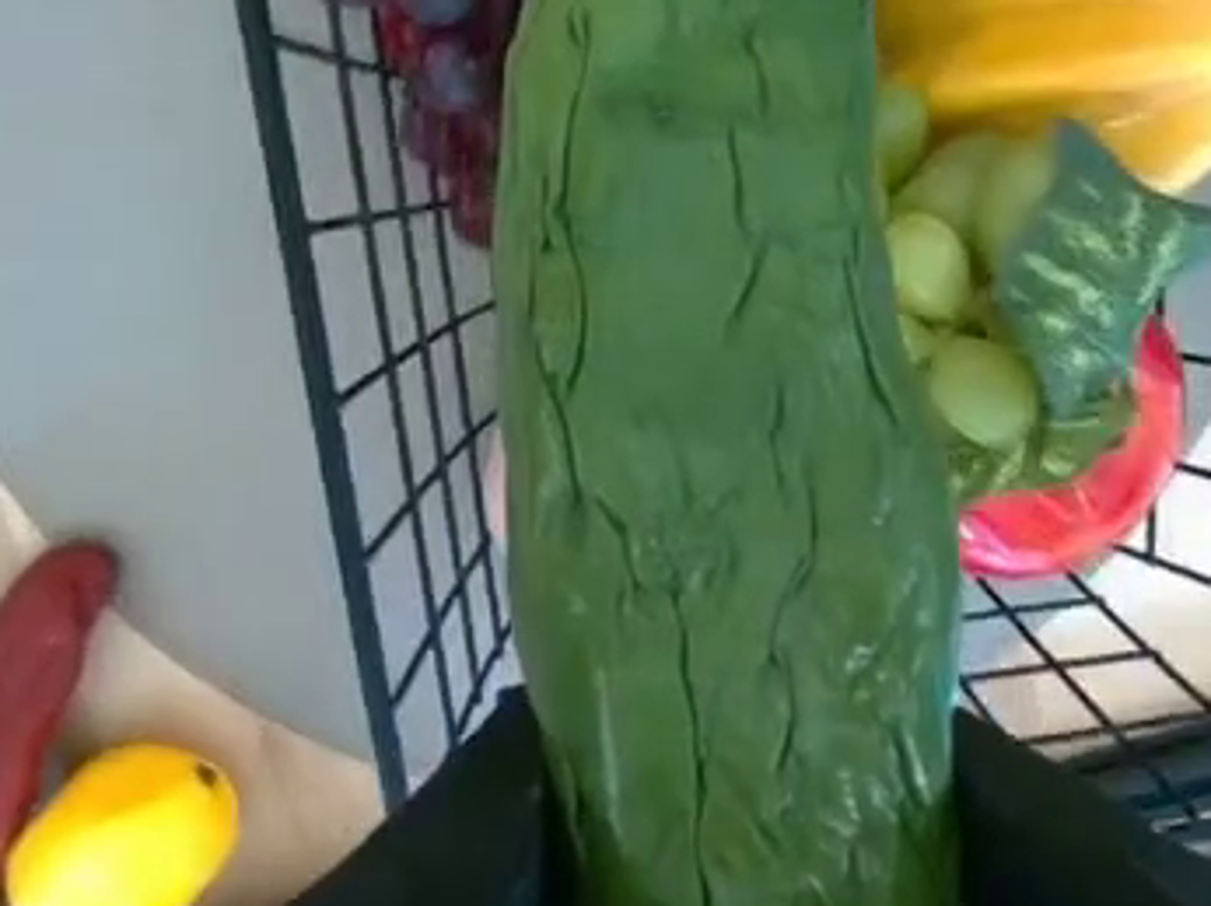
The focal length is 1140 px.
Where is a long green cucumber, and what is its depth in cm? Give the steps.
Location: (736, 589)
Endpoints: (511, 564), (952, 543)
Size in the image = sqrt((952 - 511)^2 + (564 - 543)^2) = 441 px
Actual size: about 3.4 cm
Depth = focal length * actual size / size in the image = 1140 * 3.4 / 441 = 8.8 cm
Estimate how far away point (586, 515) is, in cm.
8.8
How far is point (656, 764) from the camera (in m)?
0.082
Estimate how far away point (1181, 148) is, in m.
0.228
